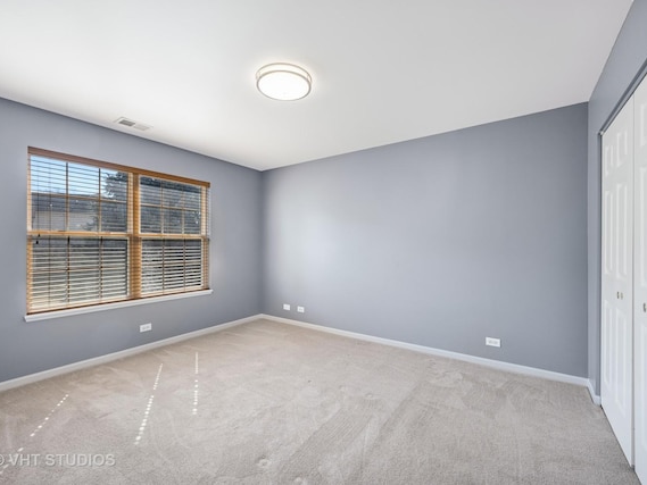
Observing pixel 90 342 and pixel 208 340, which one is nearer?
pixel 90 342

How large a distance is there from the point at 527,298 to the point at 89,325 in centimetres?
472

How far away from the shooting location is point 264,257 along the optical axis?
5407 mm

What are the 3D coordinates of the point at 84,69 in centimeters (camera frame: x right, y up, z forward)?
(-185, 134, 229)

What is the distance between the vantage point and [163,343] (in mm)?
3943

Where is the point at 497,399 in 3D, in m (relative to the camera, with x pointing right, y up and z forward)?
(1.51, -1.36, 2.65)

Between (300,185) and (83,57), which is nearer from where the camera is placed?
(83,57)

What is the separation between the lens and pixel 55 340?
304 centimetres

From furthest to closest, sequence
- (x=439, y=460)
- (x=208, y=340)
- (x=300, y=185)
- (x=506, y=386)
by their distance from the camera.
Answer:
1. (x=300, y=185)
2. (x=208, y=340)
3. (x=506, y=386)
4. (x=439, y=460)

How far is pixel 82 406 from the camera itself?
2.46m

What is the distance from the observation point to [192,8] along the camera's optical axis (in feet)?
5.61

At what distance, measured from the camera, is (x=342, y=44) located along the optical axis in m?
2.04

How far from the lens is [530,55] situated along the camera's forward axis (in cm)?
218

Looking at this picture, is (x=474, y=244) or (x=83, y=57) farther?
(x=474, y=244)

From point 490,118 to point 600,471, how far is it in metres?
3.06

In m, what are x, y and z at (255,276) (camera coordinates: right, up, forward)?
(-1.22, -0.61, 5.33)

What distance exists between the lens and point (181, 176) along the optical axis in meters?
4.22

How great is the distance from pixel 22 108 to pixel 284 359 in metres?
3.71

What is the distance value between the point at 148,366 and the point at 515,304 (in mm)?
4032

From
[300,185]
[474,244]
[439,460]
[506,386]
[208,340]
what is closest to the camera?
[439,460]

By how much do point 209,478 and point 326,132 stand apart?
133 inches

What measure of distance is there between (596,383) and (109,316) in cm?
486

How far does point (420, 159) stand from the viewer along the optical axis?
12.6 ft
